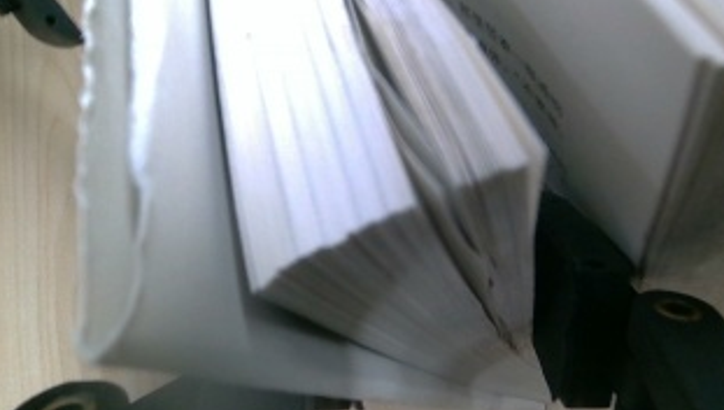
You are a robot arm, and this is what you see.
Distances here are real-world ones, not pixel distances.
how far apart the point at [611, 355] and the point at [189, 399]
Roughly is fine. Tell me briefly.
Straight line: 59 millimeters.
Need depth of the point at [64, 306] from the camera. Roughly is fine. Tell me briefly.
The camera is 210 millimeters from the point at [64, 306].
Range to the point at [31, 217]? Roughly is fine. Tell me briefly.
I'd say 227 millimeters.
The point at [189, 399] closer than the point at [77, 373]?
Yes.
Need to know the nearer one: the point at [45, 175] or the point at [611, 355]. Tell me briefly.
It looks like the point at [611, 355] is nearer.
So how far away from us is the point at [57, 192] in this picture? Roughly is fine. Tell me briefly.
It's roughly 233 millimeters from the lens.
